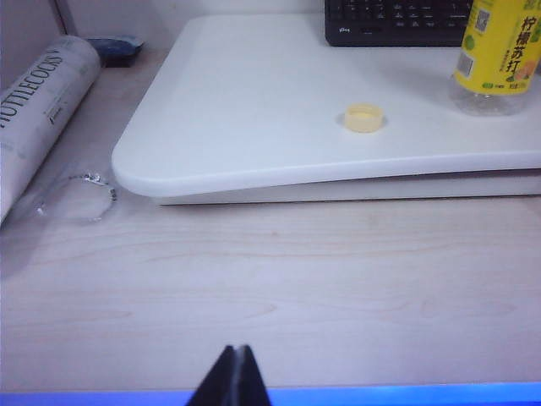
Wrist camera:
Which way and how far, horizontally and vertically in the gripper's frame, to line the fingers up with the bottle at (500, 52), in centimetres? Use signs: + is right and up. [19.1, 3.4]
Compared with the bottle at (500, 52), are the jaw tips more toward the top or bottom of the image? bottom
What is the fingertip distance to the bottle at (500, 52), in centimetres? 33.7
